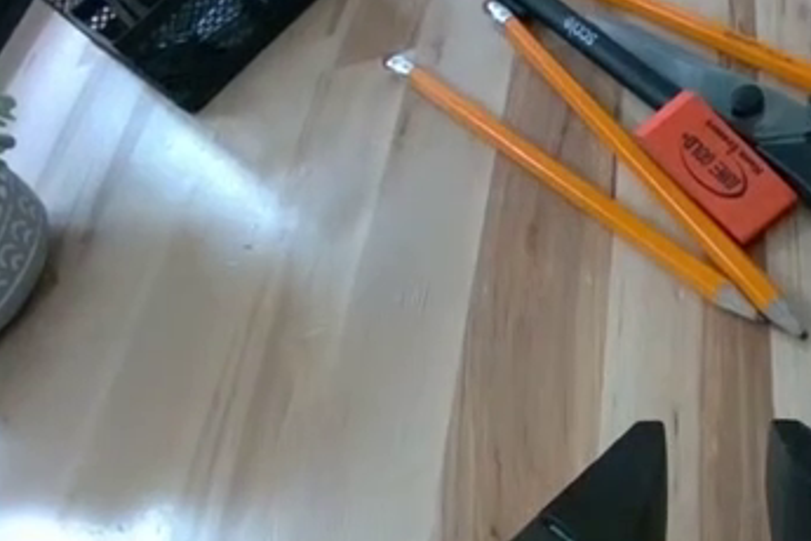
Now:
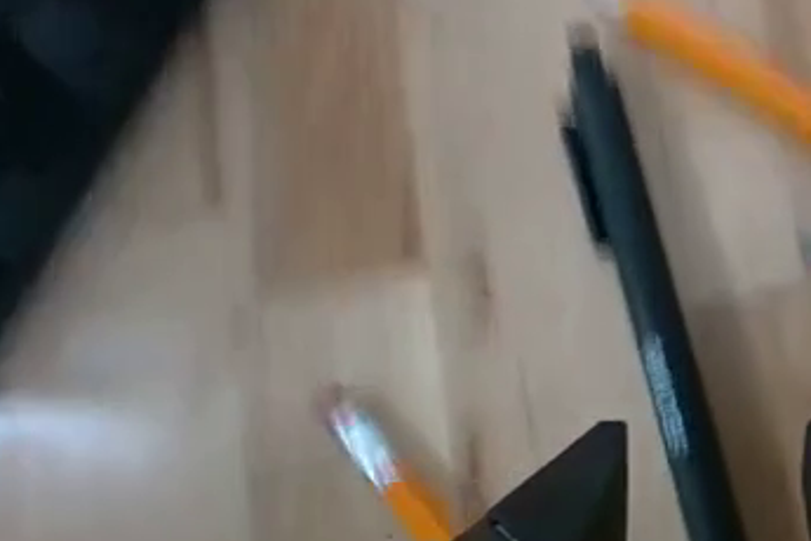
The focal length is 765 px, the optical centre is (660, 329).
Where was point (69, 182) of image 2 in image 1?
[271, 19]
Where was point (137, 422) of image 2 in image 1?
[262, 119]
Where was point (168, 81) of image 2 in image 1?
out of view
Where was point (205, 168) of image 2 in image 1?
[334, 19]
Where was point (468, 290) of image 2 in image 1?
[431, 56]
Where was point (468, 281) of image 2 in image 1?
[432, 52]
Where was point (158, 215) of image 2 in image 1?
[306, 38]
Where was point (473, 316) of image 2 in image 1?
[429, 66]
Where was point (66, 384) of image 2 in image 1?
[238, 107]
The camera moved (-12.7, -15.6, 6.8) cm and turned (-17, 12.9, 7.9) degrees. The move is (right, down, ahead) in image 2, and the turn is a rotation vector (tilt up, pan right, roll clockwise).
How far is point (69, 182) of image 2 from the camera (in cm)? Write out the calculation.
In image 1: (271, 19)
Lens distortion: too large to triangulate
Depth by eye ≈ 16.3 cm
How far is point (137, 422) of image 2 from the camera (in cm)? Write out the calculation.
In image 1: (262, 119)
Lens distortion: small
Without the rotation = (262, 119) rotated by (17, -12.9, -7.9) degrees = (-131, -130)
Shift in y = -130 − 422 = -552 px
Pixels from centre = -130 − 329 = -459 px
Depth = (focal length × move down − pixels from centre × move ahead) ÷ shift = (765 × (-15.6) − (-459) × 6.8) ÷ (-552) = (-11934 − (-3121.2)) ÷ (-552) = -8812.8 ÷ (-552) = 16.0 cm
